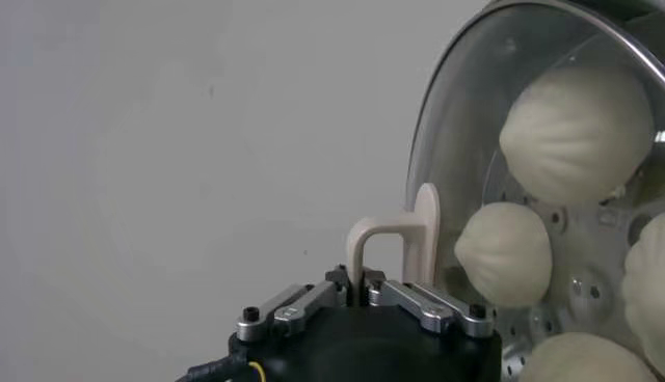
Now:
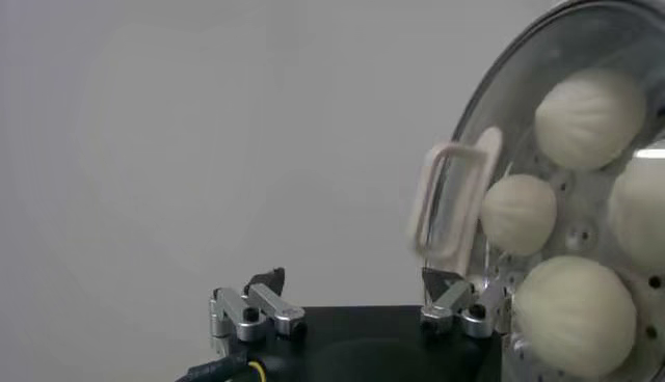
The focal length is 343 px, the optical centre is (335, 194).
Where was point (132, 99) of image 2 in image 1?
[56, 168]
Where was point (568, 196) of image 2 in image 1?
[564, 232]
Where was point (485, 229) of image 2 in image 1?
[467, 279]
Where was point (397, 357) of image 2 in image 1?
on the gripper
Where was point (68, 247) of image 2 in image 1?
[22, 344]
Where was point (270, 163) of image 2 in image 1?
[225, 209]
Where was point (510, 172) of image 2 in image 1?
[488, 197]
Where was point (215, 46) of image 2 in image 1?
[135, 90]
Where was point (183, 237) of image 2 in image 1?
[147, 307]
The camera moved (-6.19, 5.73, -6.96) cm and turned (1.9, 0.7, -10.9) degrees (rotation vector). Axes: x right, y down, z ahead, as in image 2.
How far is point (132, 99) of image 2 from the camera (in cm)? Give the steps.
In image 1: (56, 168)
Lens distortion: small
Corrected for the turn = (56, 168) rotated by (-1.9, -0.7, 10.9) degrees = (59, 126)
Shift in x = 59 - 132 = -73 px
Pixels from centre = 59 - 335 = -276 px
Depth = (focal length * move right - pixels from centre * move ahead) / shift = (343 * (-6.19) - (-276) * (-6.96)) / (-73) = (-2123.17 - 1920.96) / (-73) = -4044.13 / (-73) = 55.4 cm
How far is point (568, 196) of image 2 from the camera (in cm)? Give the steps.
In image 1: (564, 232)
Lens distortion: small
Corrected for the turn = (564, 232) rotated by (-1.9, -0.7, 10.9) degrees = (547, 285)
Shift in y = 285 - 196 = 89 px
Pixels from centre = 285 - 194 = 91 px
Depth = (focal length * move down - pixels from centre * move ahead) / shift = (343 * 5.73 - 91 * (-6.96)) / 89 = (1965.39 - (-633.36)) / 89 = 2598.75 / 89 = 29.2 cm
